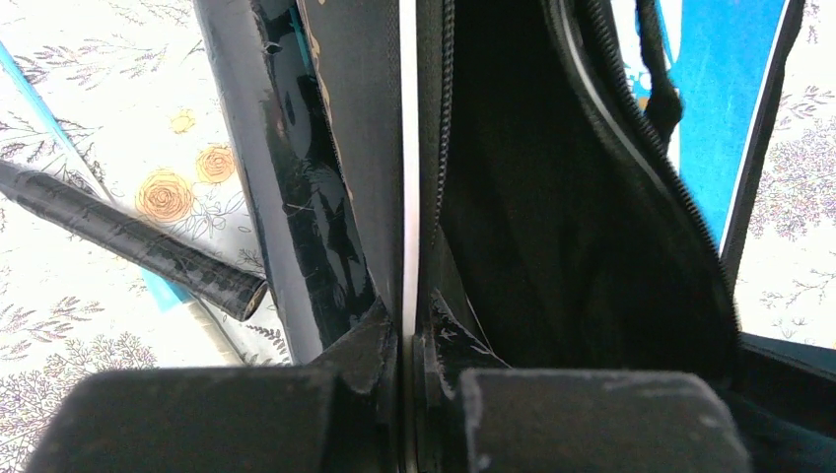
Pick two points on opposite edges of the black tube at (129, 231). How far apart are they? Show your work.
True size ≈ 2.3 cm
Endpoints: (119, 254), (136, 219)
Size in the image = √((136 - 119)² + (254 - 219)²) = 39 px
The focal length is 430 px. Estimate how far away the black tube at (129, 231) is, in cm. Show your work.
Distance from the camera = focal length × true size / size in the image = 430 × 2.3 / 39 = 25.4 cm
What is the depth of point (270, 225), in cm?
25.5
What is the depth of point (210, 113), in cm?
30.3
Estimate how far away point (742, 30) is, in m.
0.353
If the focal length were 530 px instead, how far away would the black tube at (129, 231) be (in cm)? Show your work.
Distance from the camera = focal length × true size / size in the image = 530 × 2.3 / 39 = 31.3 cm
